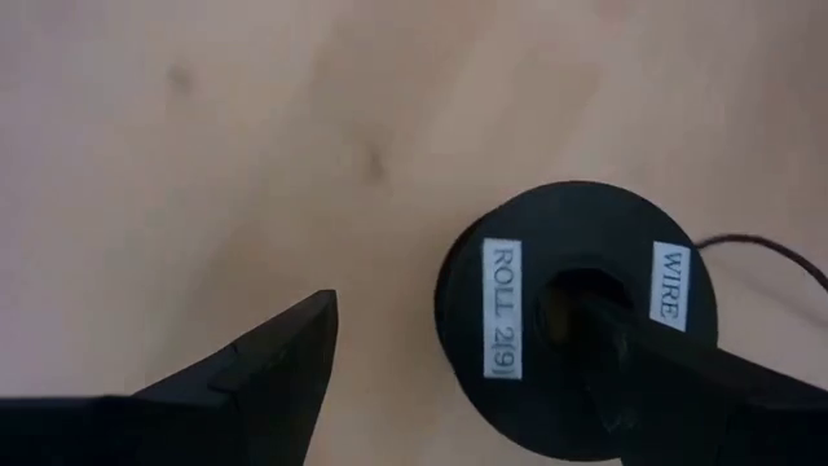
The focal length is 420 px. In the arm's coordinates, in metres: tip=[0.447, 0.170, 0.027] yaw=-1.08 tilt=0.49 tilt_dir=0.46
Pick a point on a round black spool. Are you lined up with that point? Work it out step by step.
Round black spool: at (569, 233)
Where the gripper would land: (455, 309)
Offset right in the image ≈ 0.024 m
Offset up in the image ≈ 0.018 m
Image right, in the arm's axes = (cos(yaw), sin(yaw)) = (cos(-1.08), sin(-1.08)) = (0.471, -0.882)
Image up, in the arm's axes = (-sin(yaw), cos(yaw)) = (0.882, 0.471)
Move = offset right × image right + offset up × image up = 0.024 × (0.471, -0.882) + 0.018 × (0.882, 0.471) = (0.027, -0.013) m
Goal = tip + move = (0.447, 0.170) + (0.027, -0.013) = (0.474, 0.157) m
Distance to move = √(0.027² + (-0.013)²) = 0.030 m
Lined up (within 0.02 m)? 0.030 ≥ 0.02, so no
